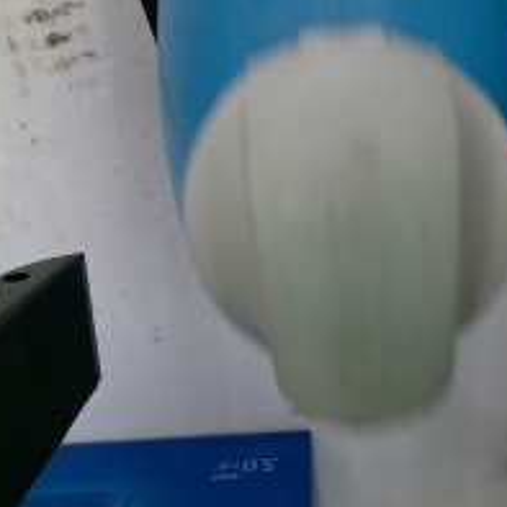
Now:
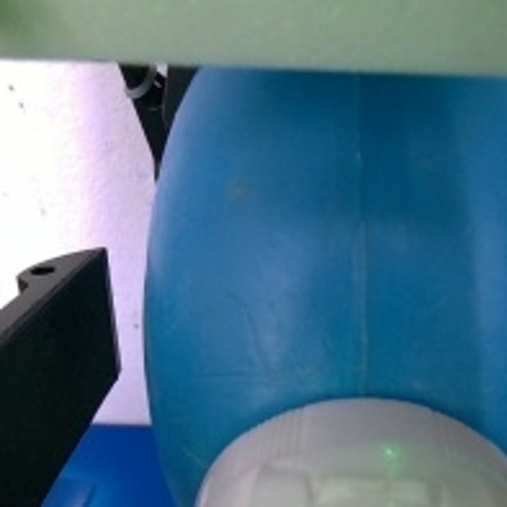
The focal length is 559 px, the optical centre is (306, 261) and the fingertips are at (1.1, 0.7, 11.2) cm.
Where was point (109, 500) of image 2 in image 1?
out of view
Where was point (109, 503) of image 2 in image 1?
out of view
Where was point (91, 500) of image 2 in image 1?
out of view
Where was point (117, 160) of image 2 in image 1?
[125, 182]
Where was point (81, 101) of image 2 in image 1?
[88, 131]
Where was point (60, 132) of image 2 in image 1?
[71, 162]
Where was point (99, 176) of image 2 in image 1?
[110, 199]
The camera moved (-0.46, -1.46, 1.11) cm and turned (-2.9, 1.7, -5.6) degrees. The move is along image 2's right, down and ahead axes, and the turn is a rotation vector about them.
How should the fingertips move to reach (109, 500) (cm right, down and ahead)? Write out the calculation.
In image 1: out of view, so can't triangulate
Depth ≈ 26.1 cm
Right of the camera ≈ -9.3 cm
Down from the camera ≈ 11.3 cm
Offset = (right, down, depth) − fingertips = (-9.3, 11.3, 26.1) − (1.1, 0.7, 11.2) = (-10.4, 10.6, 14.9) cm
Between the fingers? no
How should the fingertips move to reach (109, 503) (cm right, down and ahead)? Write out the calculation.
In image 1: out of view, so can't triangulate
Depth ≈ 25.9 cm
Right of the camera = (x − centre x) × depth / focal length = (109 − 306) × 25.9 / 559 = -9.1 cm
Down from the camera = (y − centre y) × depth / focal length = (503 − 261) × 25.9 / 559 = 11.2 cm
Offset = (right, down, depth) − fingertips = (-9.1, 11.2, 25.9) − (1.1, 0.7, 11.2) = (-10.2, 10.5, 14.7) cm
Between the fingers? no
